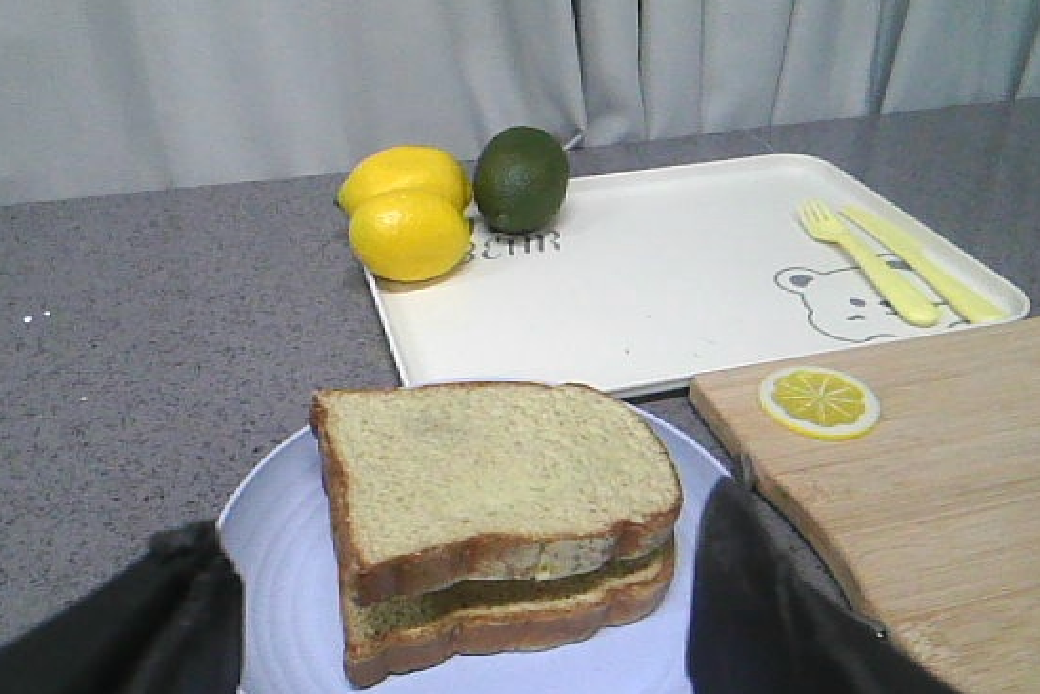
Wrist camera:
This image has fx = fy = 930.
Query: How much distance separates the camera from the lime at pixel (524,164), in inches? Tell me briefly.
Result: That's 24.7 inches.
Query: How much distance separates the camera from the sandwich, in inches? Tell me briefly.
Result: That's 13.6 inches.
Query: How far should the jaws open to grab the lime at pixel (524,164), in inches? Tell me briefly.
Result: I'd estimate 2.5 inches.
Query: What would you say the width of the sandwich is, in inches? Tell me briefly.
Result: Probably around 5.4 inches.
